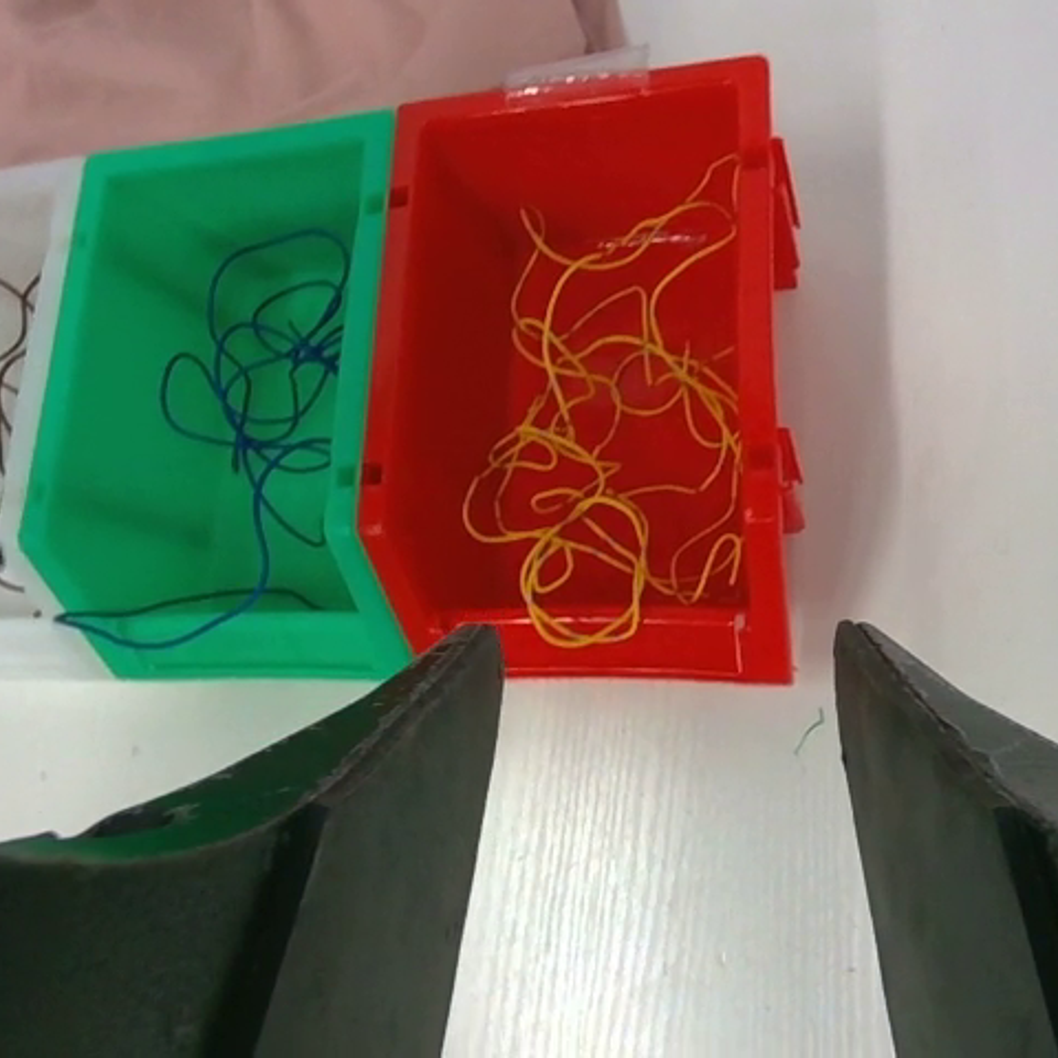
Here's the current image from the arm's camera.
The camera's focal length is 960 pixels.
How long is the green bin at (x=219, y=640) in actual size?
7.2 inches
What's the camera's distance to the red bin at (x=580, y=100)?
11.3 inches
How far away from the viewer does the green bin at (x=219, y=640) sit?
12.5 inches
